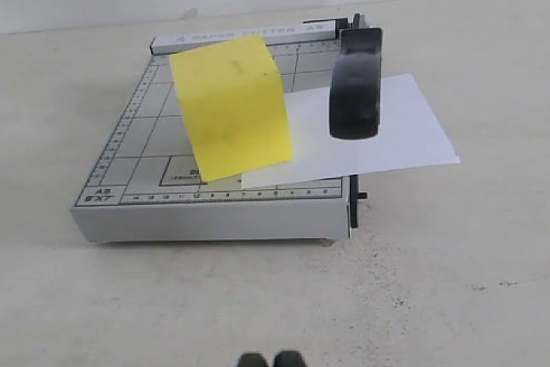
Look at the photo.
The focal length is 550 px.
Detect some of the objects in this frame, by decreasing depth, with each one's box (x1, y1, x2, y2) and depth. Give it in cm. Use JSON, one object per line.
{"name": "white paper sheet", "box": [241, 74, 459, 189], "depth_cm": 35.2}
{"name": "yellow cube", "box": [170, 36, 293, 181], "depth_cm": 31.3}

